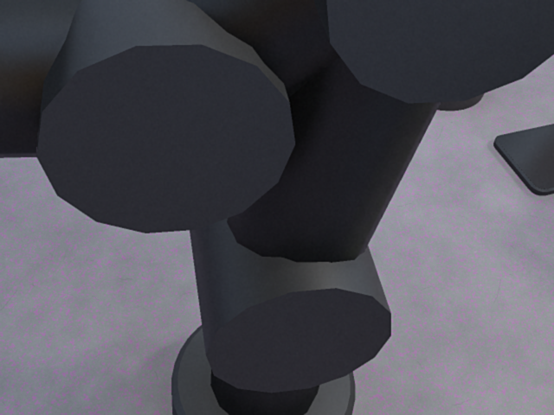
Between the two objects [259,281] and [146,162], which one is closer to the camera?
[146,162]

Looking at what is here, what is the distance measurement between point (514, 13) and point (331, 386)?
292 millimetres

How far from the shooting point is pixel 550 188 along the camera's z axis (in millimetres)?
629

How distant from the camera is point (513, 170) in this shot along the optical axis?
0.649 metres

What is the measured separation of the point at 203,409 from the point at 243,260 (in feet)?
0.496

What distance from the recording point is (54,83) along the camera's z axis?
0.228 m

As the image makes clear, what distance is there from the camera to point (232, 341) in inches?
12.64

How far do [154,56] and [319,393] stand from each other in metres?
0.285

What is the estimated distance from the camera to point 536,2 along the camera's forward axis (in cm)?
21.2

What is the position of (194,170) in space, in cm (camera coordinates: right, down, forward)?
(-2.9, -1.3, 25.7)

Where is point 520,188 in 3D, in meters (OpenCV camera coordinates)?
(0.215, -0.016, 0.637)

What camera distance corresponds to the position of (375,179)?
280 mm

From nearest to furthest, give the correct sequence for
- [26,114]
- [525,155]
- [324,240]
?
[26,114]
[324,240]
[525,155]

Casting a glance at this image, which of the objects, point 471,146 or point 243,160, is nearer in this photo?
point 243,160

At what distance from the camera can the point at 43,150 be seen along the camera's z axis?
0.238 m

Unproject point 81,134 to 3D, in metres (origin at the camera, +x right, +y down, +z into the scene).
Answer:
(-0.064, -0.024, 0.236)

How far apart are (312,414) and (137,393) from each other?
0.119m

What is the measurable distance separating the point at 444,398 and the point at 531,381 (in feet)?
0.219

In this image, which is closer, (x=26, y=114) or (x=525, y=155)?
(x=26, y=114)

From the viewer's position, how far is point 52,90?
227 millimetres

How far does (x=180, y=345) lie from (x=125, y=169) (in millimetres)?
272

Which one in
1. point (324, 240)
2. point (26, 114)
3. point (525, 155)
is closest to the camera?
point (26, 114)

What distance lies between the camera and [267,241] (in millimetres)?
310
